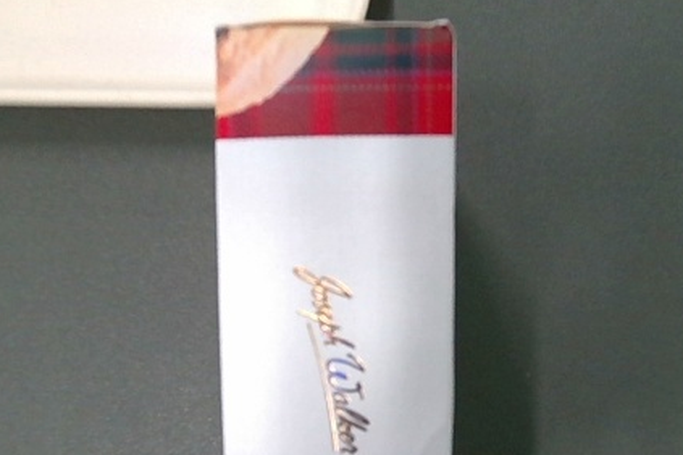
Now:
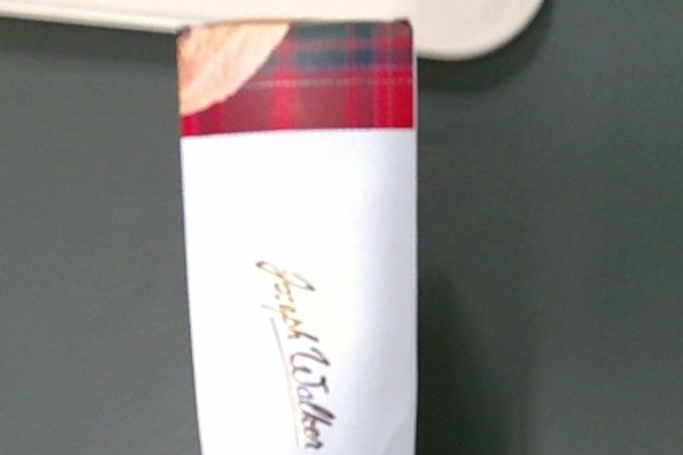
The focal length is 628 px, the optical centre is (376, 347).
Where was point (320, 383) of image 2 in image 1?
moved
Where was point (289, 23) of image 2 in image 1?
moved
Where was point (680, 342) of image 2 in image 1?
[589, 450]
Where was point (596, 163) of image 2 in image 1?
[464, 232]
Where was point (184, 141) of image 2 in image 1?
moved
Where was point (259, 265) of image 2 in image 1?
moved
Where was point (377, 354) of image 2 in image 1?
moved
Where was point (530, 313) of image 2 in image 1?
hidden
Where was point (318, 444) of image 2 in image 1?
moved
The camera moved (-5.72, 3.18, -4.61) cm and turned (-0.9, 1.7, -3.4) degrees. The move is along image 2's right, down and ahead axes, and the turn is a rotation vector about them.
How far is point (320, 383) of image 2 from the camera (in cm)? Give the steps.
In image 1: it moved, so can't triangulate
Depth by eye: about 10.8 cm
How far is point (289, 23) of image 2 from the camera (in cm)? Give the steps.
In image 1: it moved, so can't triangulate
Depth by eye: about 9.9 cm
